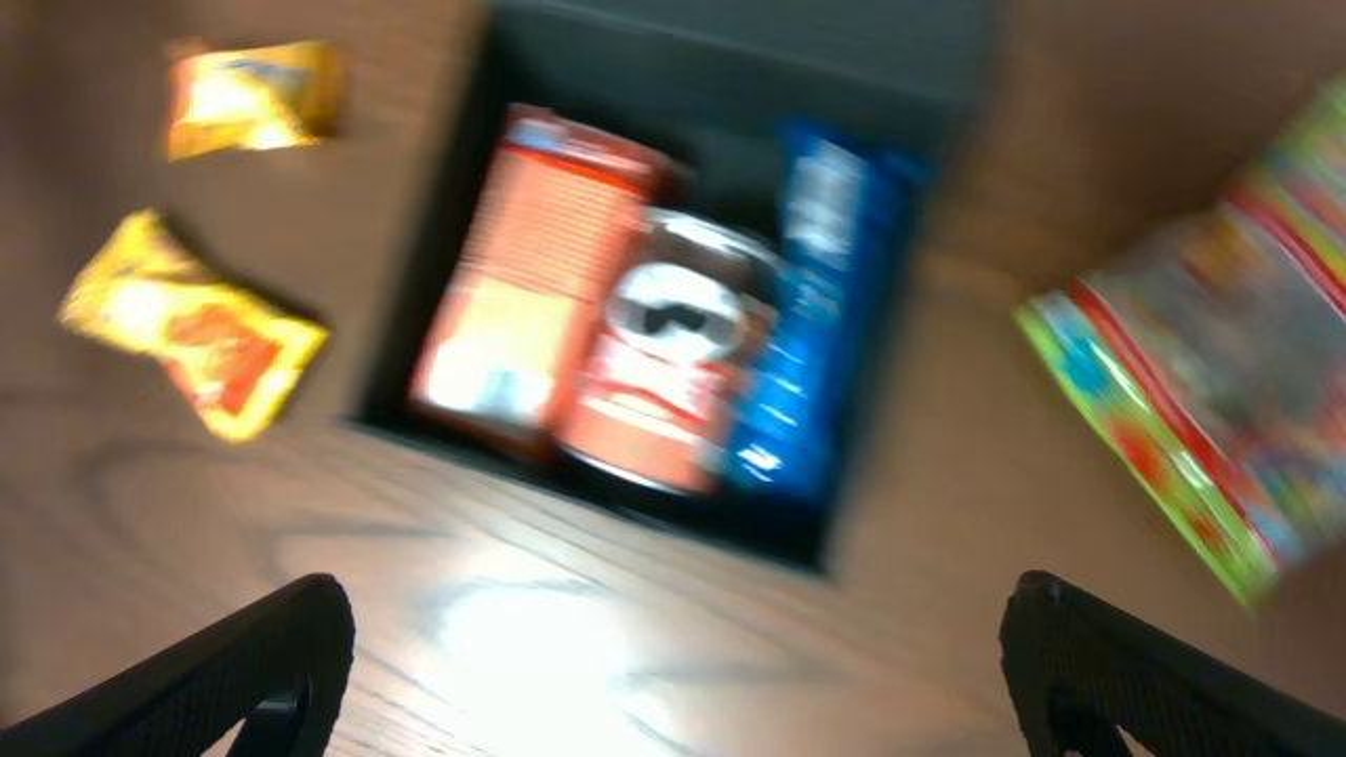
Is the can at pixel 688,312 less than 3 centimetres in width?
Answer:
nope
Measured from the box at pixel 680,91, is the can at pixel 688,312 up or down in the camera frame?
Answer:
down
Move the yellow packet at pixel 148,303, not the camera: which way, horizontally, gets it centred in the image?
Answer:
right
The box at pixel 680,91 is the destination. Which way should the yellow packet at pixel 148,303 be pushed: left or right?
Answer:
right
